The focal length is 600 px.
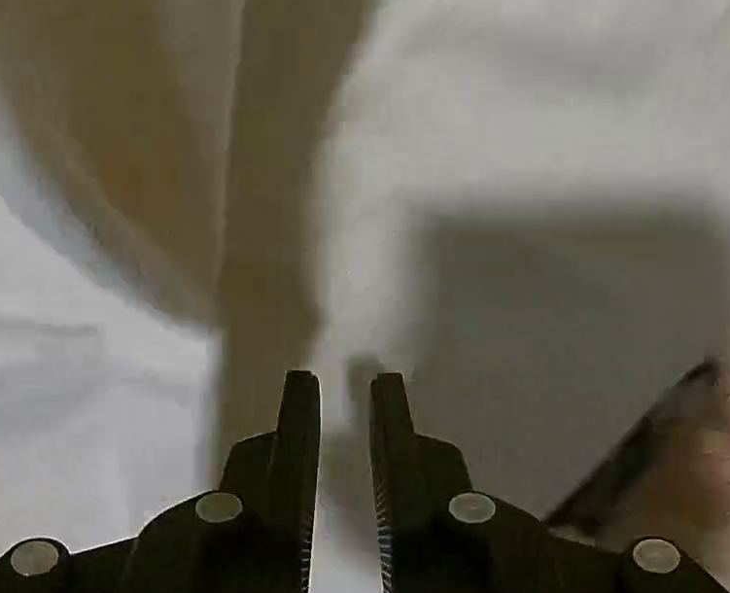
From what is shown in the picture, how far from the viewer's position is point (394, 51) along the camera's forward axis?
0.152m

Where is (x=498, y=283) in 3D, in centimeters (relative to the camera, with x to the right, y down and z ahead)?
(3.9, -0.3, 17.5)

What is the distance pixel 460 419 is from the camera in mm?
190

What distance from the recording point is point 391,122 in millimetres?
160

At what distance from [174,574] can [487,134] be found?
138 mm

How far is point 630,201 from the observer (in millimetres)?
164

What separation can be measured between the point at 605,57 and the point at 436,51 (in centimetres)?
4.9

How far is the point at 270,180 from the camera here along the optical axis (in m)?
0.166

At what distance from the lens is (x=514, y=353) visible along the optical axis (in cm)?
18.2

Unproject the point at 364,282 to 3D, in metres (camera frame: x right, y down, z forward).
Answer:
(0.000, -0.004, 0.176)

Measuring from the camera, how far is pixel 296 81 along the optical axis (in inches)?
6.19

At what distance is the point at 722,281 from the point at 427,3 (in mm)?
130

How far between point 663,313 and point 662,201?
3.7 cm

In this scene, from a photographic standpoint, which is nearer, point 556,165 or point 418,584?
point 418,584

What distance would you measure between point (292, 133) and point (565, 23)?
0.083 metres

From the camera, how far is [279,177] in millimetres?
166

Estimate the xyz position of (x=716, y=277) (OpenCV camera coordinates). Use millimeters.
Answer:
(116, -4, 174)

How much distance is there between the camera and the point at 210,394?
0.625 feet

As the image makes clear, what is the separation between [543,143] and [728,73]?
0.066m

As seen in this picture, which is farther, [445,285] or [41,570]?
[445,285]

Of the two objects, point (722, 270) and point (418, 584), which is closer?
point (418, 584)
